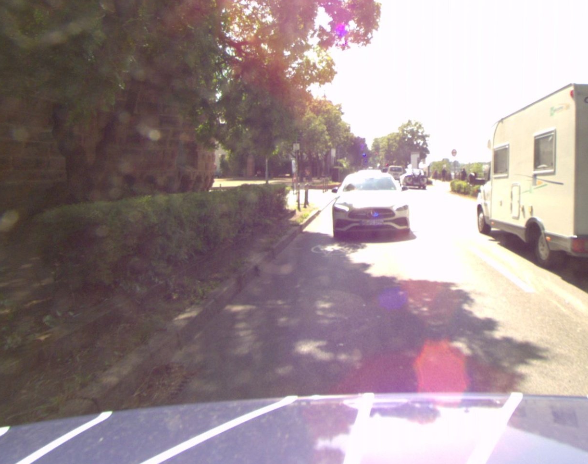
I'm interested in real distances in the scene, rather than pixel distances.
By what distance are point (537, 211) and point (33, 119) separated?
1315 cm

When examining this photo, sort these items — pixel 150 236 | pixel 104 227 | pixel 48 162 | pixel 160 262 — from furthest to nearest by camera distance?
pixel 48 162 > pixel 160 262 > pixel 150 236 > pixel 104 227

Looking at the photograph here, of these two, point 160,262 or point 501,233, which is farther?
point 501,233

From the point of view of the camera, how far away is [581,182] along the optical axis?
465 centimetres

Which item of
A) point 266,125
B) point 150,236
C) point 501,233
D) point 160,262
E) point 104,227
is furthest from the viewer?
point 266,125

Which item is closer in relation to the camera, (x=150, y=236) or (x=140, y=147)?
(x=150, y=236)

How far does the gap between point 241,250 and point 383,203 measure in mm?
3891

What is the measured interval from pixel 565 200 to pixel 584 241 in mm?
665

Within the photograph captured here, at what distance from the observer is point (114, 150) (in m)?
13.3

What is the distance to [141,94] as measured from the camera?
16281mm

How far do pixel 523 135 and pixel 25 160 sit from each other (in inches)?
497

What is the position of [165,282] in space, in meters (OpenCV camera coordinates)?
(-1.45, 0.56, 5.64)

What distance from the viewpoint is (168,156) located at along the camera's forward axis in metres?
17.2

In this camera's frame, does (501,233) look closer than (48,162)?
Yes

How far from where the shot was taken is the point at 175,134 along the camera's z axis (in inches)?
679

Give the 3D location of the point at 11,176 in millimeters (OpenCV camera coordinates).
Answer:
(-7125, -1537, 12676)

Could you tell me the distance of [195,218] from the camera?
6.34 meters

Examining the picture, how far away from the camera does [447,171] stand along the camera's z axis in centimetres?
4980

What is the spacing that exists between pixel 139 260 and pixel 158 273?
15.0 inches

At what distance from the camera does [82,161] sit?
11.8 metres

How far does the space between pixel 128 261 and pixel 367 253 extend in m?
4.93

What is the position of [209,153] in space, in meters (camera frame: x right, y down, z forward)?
(-2.91, -2.89, 16.37)

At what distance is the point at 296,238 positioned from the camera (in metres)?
10.6
